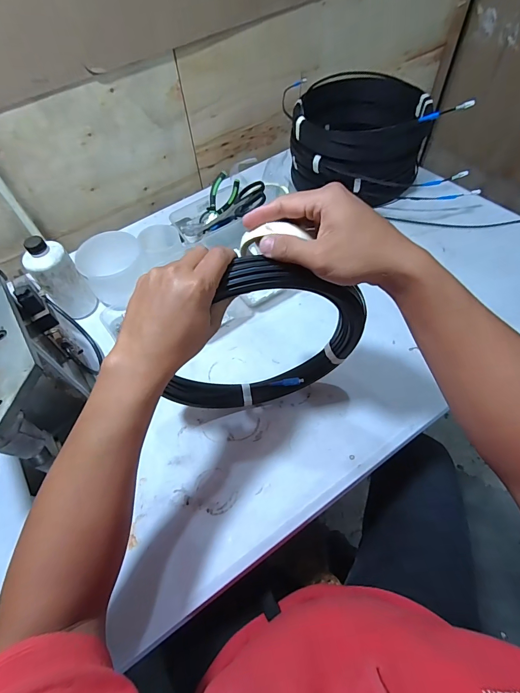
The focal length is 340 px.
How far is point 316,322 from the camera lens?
2.023 ft

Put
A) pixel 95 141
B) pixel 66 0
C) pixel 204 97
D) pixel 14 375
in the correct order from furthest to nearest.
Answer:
pixel 204 97, pixel 95 141, pixel 66 0, pixel 14 375

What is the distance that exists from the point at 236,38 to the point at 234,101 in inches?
4.79

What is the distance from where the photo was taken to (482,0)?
42.30 inches

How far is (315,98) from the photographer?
860mm

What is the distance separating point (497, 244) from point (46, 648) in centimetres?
87.9

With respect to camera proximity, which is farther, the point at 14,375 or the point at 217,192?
the point at 217,192

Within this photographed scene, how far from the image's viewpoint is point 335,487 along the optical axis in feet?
1.51

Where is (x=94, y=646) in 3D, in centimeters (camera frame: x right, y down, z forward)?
(-12.9, 23.5, 24.5)

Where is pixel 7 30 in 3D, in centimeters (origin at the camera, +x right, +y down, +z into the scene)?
(-42.9, -53.2, 58.2)

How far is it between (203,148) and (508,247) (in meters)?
0.77

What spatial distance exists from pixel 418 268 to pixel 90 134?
80.3 cm

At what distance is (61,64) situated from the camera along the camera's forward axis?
0.65 metres

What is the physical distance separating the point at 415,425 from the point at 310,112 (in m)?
0.79

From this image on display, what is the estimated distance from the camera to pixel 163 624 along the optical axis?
378 mm

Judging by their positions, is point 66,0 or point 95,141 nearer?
point 66,0

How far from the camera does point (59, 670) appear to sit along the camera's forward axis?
0.702ft

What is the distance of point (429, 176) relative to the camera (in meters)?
0.82

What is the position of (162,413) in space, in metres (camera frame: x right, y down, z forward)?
(-0.161, 0.112, 0.540)

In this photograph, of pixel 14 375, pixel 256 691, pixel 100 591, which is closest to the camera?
pixel 256 691

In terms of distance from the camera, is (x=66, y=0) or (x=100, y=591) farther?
(x=66, y=0)

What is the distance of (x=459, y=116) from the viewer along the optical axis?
4.153 feet

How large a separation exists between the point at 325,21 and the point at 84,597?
4.142 ft
